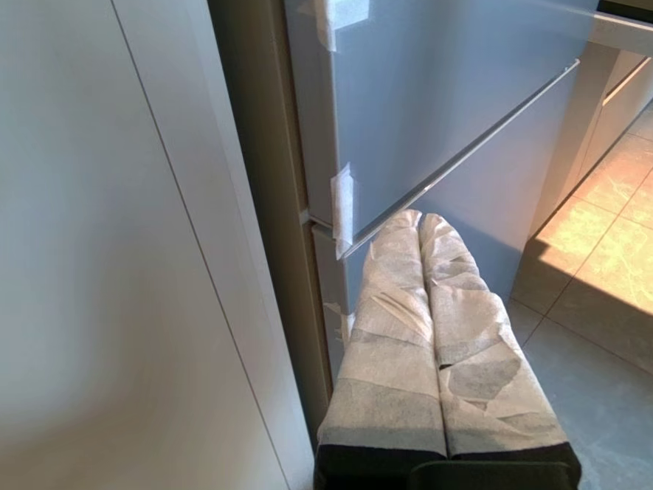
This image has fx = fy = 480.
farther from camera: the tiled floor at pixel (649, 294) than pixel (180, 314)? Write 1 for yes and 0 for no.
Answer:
1
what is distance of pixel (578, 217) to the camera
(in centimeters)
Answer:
~161cm
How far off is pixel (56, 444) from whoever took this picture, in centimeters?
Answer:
~47cm
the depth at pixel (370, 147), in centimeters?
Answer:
~43cm
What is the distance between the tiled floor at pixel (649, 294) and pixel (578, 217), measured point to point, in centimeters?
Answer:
~37cm
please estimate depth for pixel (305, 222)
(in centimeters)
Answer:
~50cm
